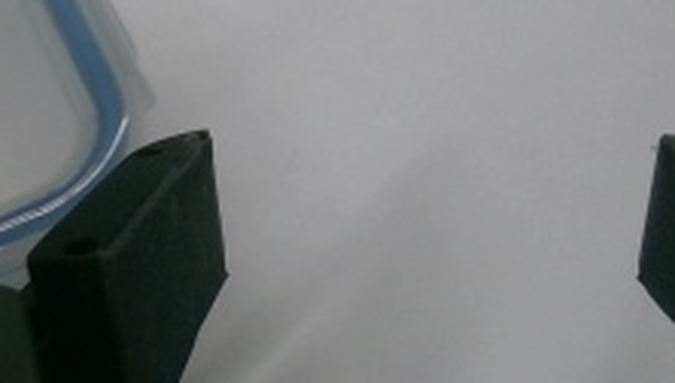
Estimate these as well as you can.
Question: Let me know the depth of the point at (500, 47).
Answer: 20.4 cm or so.

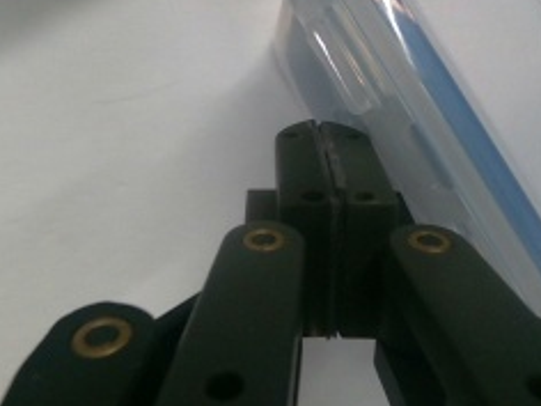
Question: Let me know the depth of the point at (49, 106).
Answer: 13.2 cm or so.

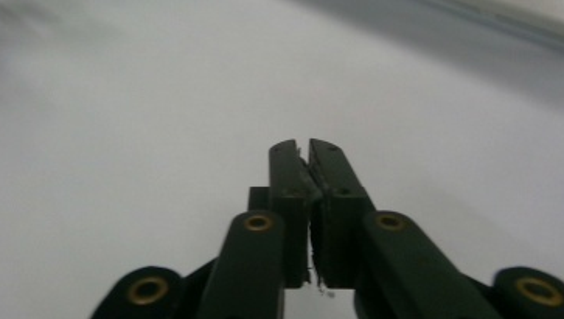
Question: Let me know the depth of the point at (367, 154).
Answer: 17.9 cm or so.

